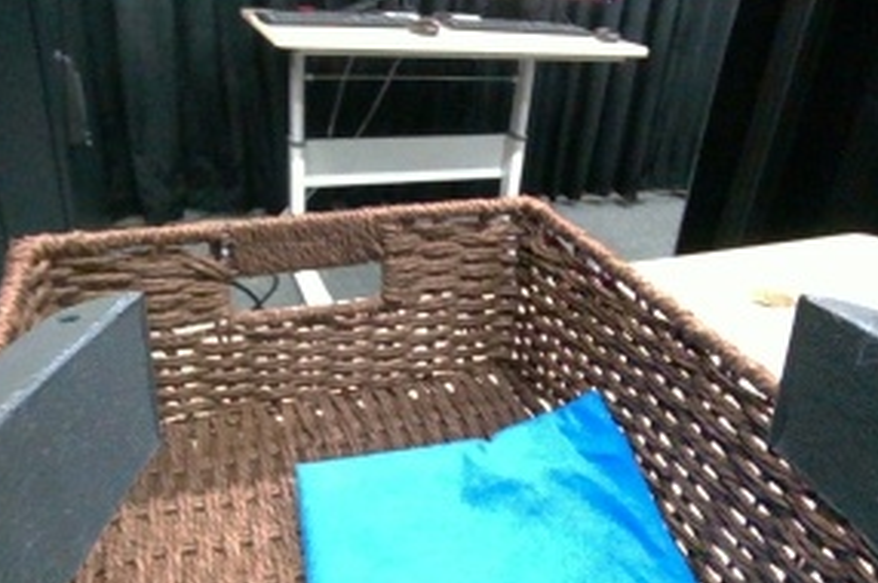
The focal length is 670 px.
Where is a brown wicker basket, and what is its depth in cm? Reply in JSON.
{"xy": [673, 351], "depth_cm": 27.8}
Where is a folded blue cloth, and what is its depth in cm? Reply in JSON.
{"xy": [501, 541], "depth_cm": 28.4}
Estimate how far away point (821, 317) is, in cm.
8.4
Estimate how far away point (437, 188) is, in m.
2.676
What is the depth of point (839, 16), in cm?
152.1
